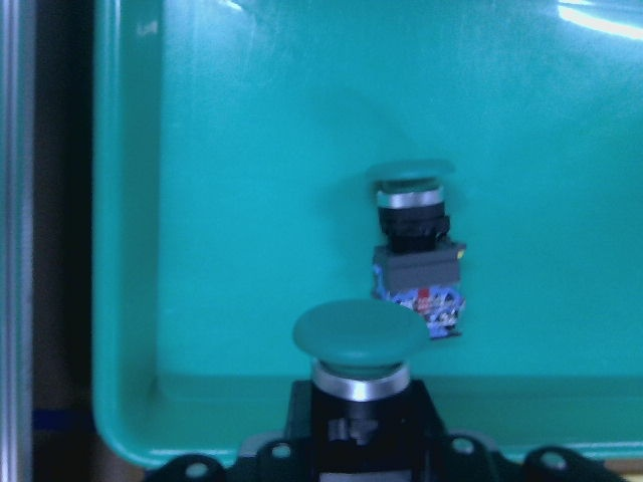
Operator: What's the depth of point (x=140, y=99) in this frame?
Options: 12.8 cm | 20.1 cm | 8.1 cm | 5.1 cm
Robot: 20.1 cm
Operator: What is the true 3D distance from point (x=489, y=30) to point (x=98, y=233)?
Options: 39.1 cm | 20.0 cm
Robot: 20.0 cm
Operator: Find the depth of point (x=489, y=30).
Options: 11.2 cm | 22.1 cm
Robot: 22.1 cm
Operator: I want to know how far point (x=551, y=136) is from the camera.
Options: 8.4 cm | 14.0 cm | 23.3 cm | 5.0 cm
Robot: 23.3 cm
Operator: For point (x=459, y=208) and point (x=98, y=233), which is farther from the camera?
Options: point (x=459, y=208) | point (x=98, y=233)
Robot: point (x=459, y=208)
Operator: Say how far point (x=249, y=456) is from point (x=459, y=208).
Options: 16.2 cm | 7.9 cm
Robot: 16.2 cm
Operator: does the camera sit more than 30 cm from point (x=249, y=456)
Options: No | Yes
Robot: No
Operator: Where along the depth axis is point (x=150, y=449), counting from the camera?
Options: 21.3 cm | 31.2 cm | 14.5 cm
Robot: 21.3 cm
